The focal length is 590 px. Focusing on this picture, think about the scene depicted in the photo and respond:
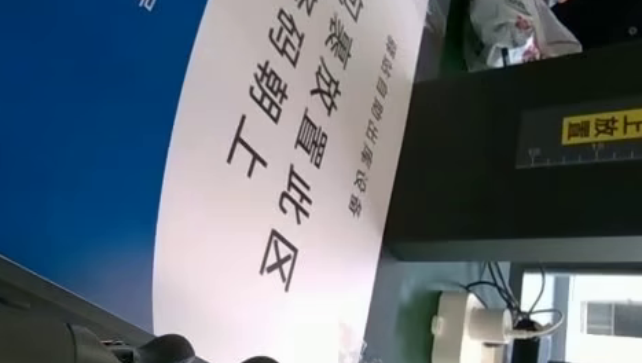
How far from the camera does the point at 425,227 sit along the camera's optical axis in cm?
46.3

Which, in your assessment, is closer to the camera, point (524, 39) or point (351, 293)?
point (351, 293)

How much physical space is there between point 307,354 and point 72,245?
18.6 centimetres

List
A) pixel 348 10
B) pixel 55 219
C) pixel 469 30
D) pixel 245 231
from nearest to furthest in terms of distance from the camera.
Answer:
pixel 55 219 < pixel 245 231 < pixel 348 10 < pixel 469 30

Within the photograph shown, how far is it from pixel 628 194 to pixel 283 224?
22.4 cm

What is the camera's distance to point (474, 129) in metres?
0.49

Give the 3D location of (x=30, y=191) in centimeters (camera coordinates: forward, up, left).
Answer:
(22.0, -0.4, 11.3)

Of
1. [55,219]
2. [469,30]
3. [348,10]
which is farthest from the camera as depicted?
[469,30]

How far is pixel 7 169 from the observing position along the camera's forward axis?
0.21 m

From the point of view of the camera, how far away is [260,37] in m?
0.36

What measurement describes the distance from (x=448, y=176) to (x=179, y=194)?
25.1cm

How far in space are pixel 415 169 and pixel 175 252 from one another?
0.26 meters

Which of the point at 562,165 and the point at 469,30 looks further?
the point at 469,30

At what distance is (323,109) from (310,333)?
0.496ft

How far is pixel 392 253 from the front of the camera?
19.26 inches

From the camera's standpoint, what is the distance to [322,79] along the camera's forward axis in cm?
41.6

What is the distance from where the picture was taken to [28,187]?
0.720ft

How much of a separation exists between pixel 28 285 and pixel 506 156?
0.35m

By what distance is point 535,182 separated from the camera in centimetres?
43.8

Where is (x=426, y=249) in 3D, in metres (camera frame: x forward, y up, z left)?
(0.469, -0.054, -0.081)

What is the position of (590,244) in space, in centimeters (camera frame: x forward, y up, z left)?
(40.7, -4.2, -17.6)

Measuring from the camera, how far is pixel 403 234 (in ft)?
1.54

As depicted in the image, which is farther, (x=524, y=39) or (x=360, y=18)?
(x=524, y=39)
